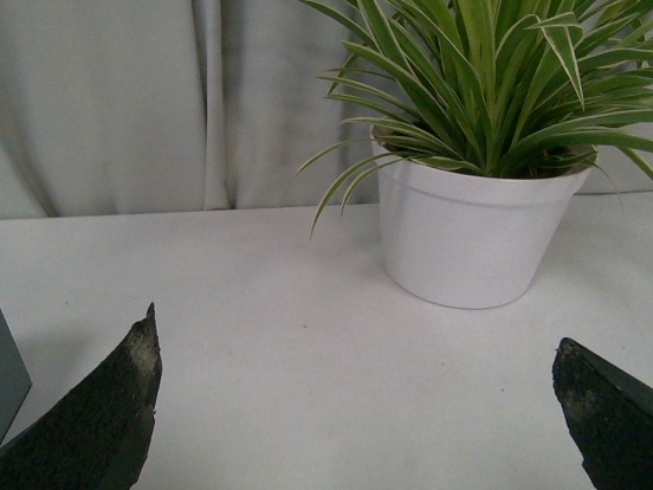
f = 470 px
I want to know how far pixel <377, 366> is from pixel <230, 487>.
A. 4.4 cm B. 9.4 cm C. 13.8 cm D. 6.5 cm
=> C
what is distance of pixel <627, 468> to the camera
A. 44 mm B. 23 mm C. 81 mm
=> C
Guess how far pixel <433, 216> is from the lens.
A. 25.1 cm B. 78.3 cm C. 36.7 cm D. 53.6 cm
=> C
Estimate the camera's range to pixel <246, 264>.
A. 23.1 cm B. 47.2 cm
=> B
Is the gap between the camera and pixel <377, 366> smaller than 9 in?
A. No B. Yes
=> A
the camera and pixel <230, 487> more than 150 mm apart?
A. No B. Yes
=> B
